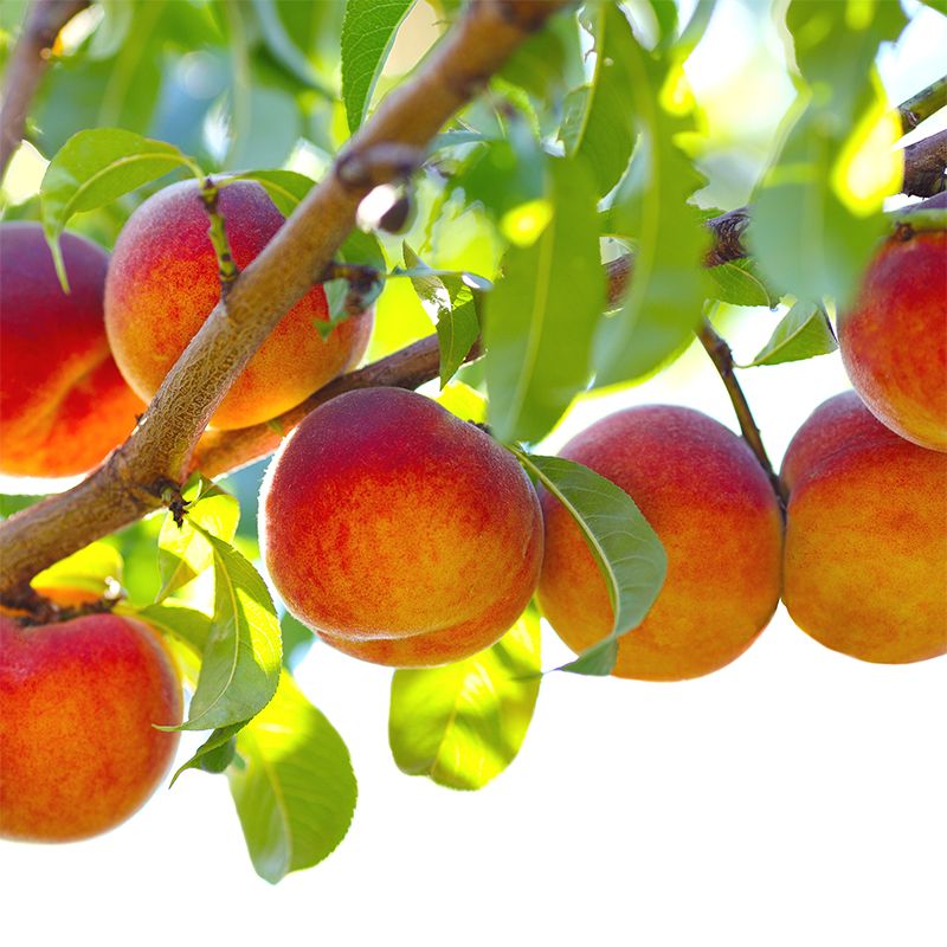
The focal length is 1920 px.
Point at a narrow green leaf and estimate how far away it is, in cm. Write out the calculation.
Location: (654, 237)
Opposite edges: (646, 372), (663, 59)
Size in the image = sqrt((663 - 646)**2 + (372 - 59)**2) = 313 px
Physical size ~ 6.3 cm
Depth = focal length * physical size / size in the image = 1920 * 6.3 / 313 = 38.6 cm
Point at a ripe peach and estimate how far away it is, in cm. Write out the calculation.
Location: (400, 530)
Opposite edges: (287, 440), (514, 620)
Size in the image = sqrt((514 - 287)**2 + (620 - 440)**2) = 290 px
Physical size ~ 7.6 cm
Depth = focal length * physical size / size in the image = 1920 * 7.6 / 290 = 50.3 cm
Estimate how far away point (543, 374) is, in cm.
40.0
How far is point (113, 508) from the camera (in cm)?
52.8
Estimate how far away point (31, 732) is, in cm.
54.7
